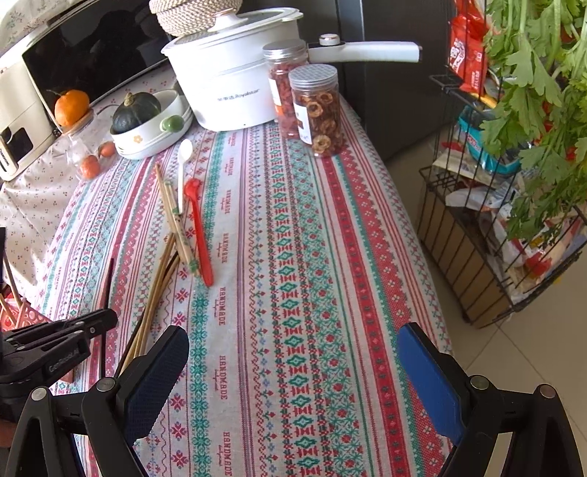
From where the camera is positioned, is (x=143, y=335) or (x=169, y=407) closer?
(x=169, y=407)

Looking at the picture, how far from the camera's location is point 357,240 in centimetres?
27.5

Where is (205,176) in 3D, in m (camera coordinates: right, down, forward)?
(-0.132, -0.104, 0.378)

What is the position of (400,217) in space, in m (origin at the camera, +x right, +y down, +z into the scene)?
(0.119, -0.033, 0.287)

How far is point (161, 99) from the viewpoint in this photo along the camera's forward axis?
43.1 cm

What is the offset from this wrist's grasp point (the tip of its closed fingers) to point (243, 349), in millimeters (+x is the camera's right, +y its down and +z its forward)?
(-47, 57, 101)

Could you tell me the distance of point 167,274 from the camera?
28.8 centimetres

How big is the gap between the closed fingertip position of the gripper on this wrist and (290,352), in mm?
109

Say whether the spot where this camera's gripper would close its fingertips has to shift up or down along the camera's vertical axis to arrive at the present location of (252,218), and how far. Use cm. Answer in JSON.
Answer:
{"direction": "up", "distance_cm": 7.0}

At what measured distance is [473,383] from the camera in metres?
0.07

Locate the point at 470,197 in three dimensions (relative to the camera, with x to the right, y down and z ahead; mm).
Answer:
(269, -76, 348)

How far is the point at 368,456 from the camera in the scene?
156 mm

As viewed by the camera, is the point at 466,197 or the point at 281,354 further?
the point at 466,197

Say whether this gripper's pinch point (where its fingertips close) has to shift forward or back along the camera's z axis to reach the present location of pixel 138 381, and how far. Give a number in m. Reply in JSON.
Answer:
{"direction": "back", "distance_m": 0.059}

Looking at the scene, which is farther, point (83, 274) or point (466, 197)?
point (466, 197)

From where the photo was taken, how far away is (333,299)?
244mm

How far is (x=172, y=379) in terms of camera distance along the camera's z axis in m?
0.09

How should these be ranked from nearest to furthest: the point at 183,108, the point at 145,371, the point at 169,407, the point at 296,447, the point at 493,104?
the point at 145,371, the point at 296,447, the point at 169,407, the point at 493,104, the point at 183,108

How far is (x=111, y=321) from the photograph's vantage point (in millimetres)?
200

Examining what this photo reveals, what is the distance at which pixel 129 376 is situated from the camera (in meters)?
0.07

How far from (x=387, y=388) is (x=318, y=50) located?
1.559 ft

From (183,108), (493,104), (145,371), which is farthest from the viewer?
(183,108)

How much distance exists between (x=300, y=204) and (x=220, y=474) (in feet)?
0.97

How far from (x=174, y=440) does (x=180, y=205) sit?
0.950ft

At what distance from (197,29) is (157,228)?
36.0cm

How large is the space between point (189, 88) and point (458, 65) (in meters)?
0.40

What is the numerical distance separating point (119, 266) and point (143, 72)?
0.51 m
